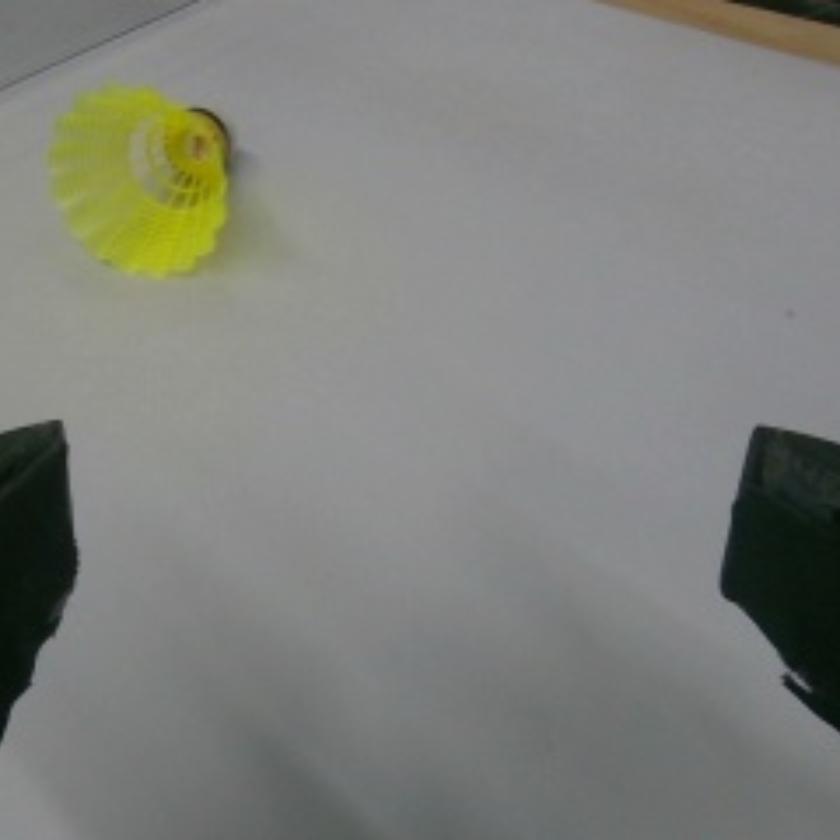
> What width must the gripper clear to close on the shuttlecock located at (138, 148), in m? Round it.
0.06 m
